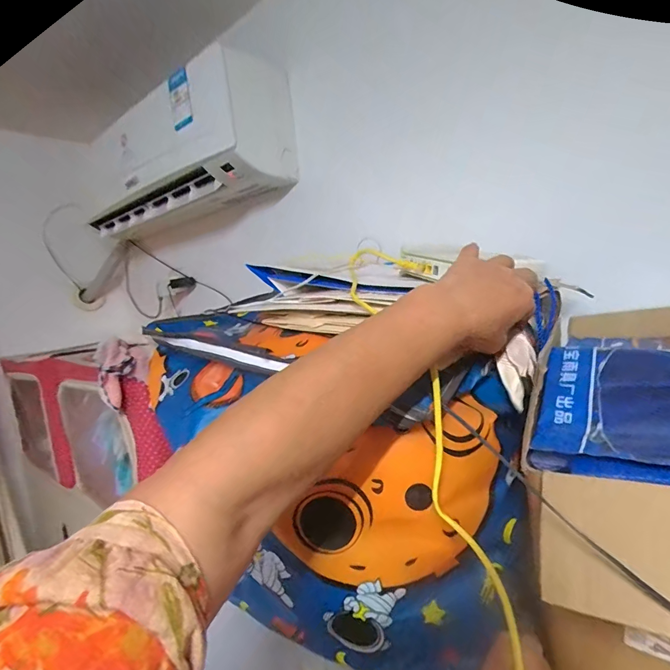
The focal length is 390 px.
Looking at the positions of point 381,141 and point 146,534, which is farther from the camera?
point 381,141

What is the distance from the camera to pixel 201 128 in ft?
2.95

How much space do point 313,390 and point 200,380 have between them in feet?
0.92

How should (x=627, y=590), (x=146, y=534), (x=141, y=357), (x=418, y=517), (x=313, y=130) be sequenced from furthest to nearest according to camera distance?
(x=313, y=130)
(x=141, y=357)
(x=418, y=517)
(x=627, y=590)
(x=146, y=534)

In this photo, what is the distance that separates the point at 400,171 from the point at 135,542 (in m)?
1.06

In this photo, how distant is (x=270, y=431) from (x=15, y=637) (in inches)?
4.94

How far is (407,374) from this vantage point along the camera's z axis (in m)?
0.27

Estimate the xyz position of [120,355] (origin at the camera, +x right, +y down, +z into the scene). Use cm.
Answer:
(-31.6, 3.0, 57.9)

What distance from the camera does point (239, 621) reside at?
1.00m

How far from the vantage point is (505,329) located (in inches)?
13.44

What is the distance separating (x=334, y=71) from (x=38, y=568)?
1.03 m

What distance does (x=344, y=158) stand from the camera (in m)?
0.98

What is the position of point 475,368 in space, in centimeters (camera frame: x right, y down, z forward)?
(13.9, 3.4, 38.8)

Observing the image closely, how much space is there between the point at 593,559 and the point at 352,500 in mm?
184

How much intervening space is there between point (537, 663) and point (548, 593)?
12.6 centimetres

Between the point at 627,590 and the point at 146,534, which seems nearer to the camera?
the point at 146,534

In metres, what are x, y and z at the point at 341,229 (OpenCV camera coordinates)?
(0.018, -0.296, 1.105)

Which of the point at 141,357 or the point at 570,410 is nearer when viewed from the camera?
the point at 570,410

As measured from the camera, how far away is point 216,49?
81.4cm

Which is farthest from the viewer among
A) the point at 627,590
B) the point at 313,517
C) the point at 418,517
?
the point at 313,517

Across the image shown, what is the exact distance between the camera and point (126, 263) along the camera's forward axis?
5.133 feet

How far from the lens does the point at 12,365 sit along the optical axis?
3.815ft

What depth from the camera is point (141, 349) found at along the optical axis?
602 mm
